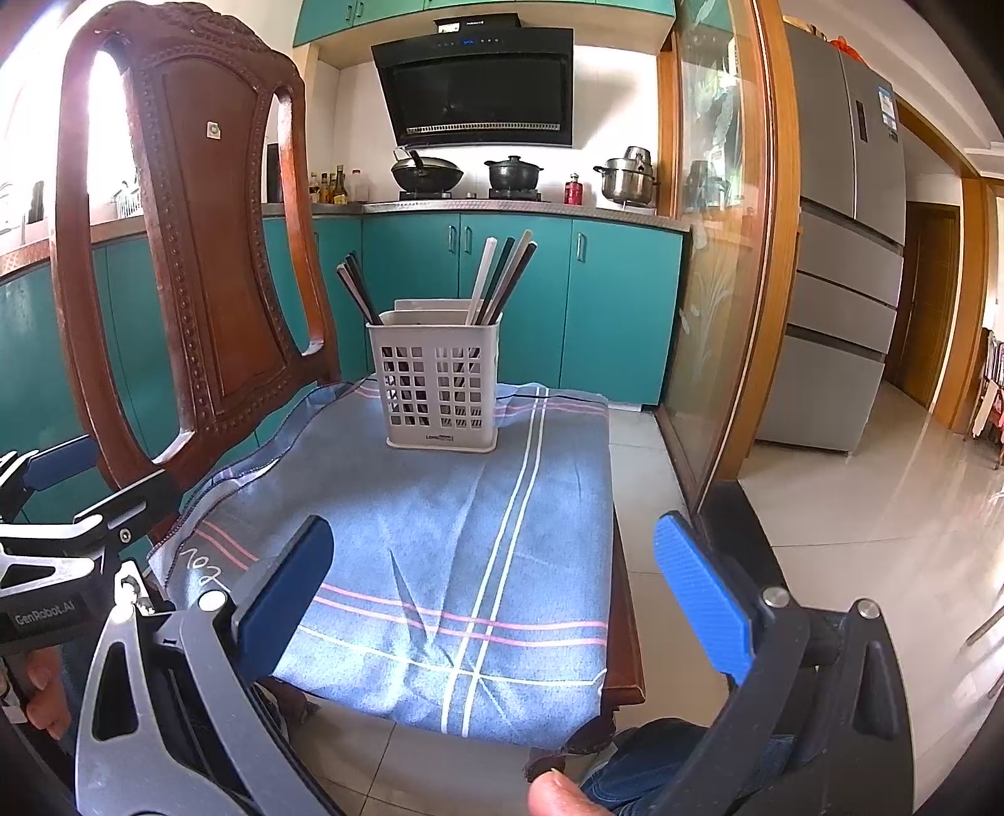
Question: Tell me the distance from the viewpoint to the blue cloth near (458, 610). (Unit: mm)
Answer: 251

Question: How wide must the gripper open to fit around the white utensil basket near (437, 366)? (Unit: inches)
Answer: 5.3

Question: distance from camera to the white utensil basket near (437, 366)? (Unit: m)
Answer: 0.412

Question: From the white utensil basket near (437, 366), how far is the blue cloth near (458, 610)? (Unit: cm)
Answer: 25.2

